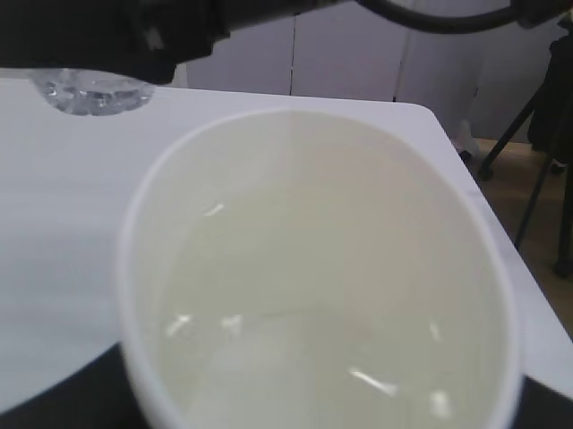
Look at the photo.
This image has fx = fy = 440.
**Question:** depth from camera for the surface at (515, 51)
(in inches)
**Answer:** 77.5 in.

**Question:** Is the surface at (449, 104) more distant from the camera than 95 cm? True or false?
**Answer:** True.

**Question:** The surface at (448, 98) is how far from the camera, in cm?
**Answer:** 204.4 cm.

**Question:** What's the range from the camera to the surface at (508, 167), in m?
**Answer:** 2.142 m.

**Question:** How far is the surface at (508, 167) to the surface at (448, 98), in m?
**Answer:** 0.463 m.

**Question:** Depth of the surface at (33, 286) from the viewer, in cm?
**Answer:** 28.4 cm.

